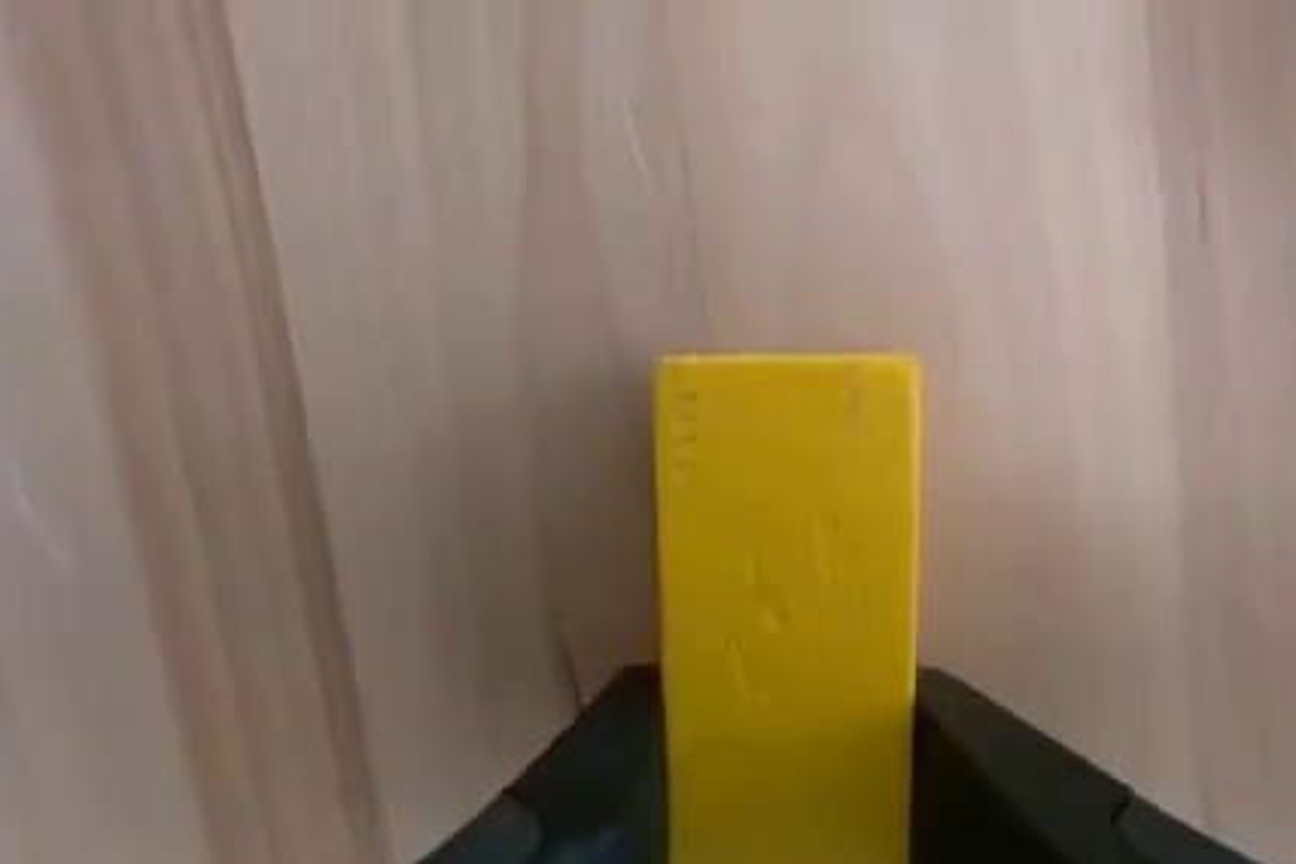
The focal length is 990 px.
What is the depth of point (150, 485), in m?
0.111
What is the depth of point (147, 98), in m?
0.102
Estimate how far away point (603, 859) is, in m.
0.063
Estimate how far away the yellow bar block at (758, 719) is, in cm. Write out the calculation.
Actual size ≈ 2.2 cm
Edge pixels: (667, 719), (911, 719)
Size in pixels = 911 - 667 = 244 px
Distance from the camera = focal length · actual size / size in pixels = 990 · 2.2 / 244 = 8.9 cm
